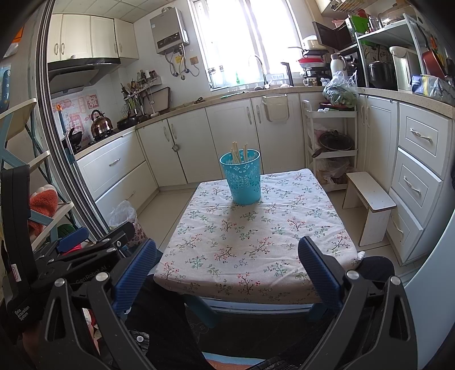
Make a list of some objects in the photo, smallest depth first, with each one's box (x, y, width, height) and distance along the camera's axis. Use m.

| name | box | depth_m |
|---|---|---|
| turquoise plastic basket | [220, 149, 41, 56] | 0.531 |
| white step stool | [342, 172, 54, 74] | 0.732 |
| clear plastic bag | [323, 71, 35, 37] | 0.766 |
| black frying pan | [312, 130, 42, 28] | 1.058 |
| clear plastic bag | [316, 157, 40, 35] | 1.092 |
| clear plastic bag | [313, 122, 16, 28] | 1.100 |
| metal kettle | [91, 109, 22, 29] | 1.261 |

